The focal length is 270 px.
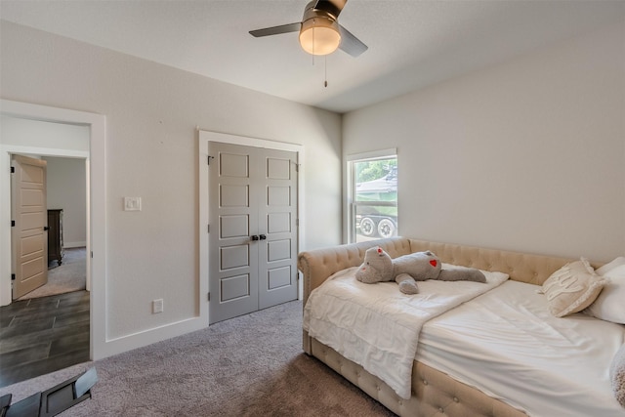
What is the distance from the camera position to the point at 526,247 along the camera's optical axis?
8.05ft

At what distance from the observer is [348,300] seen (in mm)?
1982

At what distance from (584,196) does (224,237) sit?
3.32 metres

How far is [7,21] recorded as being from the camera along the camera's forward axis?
1.95 metres

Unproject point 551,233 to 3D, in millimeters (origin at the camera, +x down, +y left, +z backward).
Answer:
(221, -2074, -2318)

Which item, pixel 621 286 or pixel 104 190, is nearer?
pixel 621 286

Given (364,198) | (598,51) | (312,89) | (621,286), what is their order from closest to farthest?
(621,286)
(598,51)
(312,89)
(364,198)

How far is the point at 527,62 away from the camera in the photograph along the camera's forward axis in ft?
7.88

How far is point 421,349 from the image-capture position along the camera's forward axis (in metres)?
1.53

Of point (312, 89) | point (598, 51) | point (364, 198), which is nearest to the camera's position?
point (598, 51)

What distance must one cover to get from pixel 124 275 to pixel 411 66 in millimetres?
3350

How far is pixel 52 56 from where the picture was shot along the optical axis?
210cm

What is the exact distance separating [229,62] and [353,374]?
287 cm

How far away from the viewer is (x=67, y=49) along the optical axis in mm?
2158

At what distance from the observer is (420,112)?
3.18 m

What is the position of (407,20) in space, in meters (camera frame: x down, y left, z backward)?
(-1.37, -0.69, -1.94)

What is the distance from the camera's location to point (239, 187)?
3.10m

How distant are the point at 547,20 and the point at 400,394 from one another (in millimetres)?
2753

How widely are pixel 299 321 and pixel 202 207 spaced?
1630 millimetres

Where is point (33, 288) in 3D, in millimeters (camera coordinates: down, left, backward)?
(1144, 3982, -3812)

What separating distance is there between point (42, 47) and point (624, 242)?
184 inches

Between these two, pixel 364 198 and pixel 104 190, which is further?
pixel 364 198

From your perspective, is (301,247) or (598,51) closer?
(598,51)
